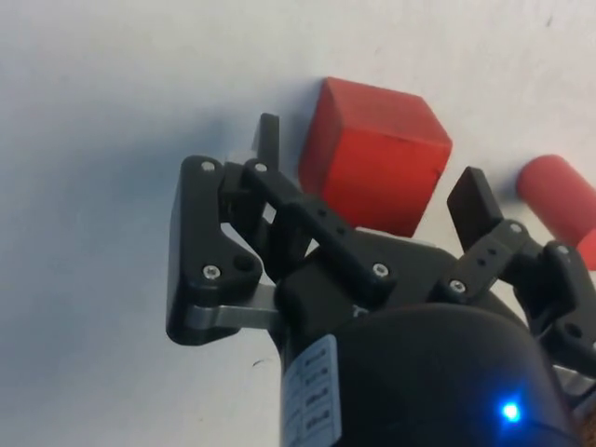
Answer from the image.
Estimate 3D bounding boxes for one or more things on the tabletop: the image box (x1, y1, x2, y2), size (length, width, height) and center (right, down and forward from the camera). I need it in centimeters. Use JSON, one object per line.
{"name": "red cube", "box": [299, 78, 452, 237], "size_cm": [4.7, 4.7, 5.4], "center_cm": [3.0, -3.3, 25.4]}

